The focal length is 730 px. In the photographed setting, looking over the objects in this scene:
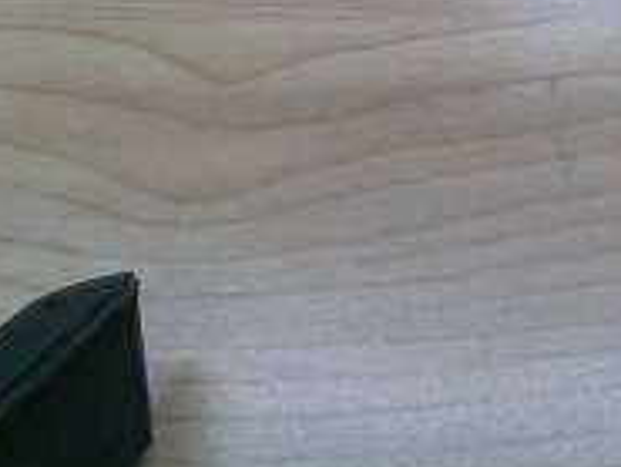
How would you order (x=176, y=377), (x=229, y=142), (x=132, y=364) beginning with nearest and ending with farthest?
(x=132, y=364), (x=176, y=377), (x=229, y=142)

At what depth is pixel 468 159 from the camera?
0.123 meters

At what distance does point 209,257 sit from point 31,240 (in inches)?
1.17

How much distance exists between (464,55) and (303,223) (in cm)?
4.5

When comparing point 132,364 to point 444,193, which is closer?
point 132,364

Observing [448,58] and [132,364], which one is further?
[448,58]

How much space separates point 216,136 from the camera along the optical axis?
0.432 feet

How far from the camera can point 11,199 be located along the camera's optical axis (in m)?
0.130

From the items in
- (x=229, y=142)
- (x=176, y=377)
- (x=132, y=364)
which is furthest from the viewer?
(x=229, y=142)

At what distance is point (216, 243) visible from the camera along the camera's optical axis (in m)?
0.121

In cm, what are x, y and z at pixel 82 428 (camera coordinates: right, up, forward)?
(-2.3, -2.0, 7.7)

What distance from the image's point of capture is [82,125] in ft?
0.446

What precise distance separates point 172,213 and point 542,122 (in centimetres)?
6.5

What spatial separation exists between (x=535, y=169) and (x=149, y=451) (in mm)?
75

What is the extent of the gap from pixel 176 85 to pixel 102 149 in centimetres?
1.8

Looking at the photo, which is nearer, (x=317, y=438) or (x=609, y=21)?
(x=317, y=438)

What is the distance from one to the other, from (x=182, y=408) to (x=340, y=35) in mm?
75

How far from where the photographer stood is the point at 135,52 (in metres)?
0.143

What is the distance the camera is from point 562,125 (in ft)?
0.408

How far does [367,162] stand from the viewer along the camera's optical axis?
12.5 centimetres

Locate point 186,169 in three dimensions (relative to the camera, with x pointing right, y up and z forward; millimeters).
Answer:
(-21, 11, 129)

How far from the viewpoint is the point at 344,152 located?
0.127m

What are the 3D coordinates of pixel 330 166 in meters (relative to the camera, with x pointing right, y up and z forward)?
(0.004, 0.011, 0.126)
